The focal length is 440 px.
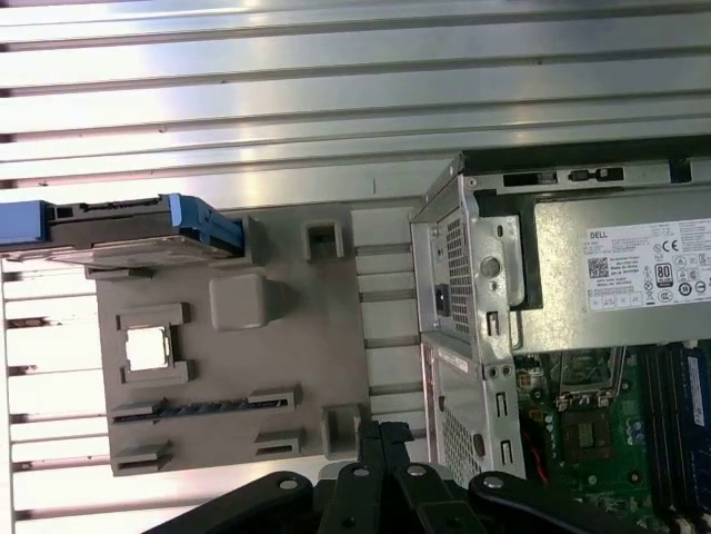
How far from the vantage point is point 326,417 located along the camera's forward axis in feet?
1.101

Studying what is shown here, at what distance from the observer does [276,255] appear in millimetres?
371

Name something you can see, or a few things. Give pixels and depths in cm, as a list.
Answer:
- slatted metal table [333,89]: 38.4 cm
- disk [133,223]: 22.1 cm

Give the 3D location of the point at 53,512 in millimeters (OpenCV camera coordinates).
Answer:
(-252, 200, 365)

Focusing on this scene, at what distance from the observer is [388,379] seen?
14.77 inches

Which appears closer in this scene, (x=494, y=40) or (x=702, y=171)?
(x=702, y=171)

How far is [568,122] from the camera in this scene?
0.390 metres

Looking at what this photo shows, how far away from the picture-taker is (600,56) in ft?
1.291

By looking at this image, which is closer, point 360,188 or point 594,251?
point 594,251

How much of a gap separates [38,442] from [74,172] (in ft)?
0.757

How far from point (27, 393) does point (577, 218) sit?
43.6 centimetres

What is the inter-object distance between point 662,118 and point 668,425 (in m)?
0.268

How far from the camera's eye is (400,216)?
381mm

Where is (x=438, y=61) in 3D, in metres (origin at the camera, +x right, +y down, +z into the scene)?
(0.075, -0.187, 0.388)

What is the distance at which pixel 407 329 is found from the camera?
0.377 m

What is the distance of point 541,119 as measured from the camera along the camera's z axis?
15.33 inches

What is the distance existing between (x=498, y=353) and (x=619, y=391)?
0.227 metres
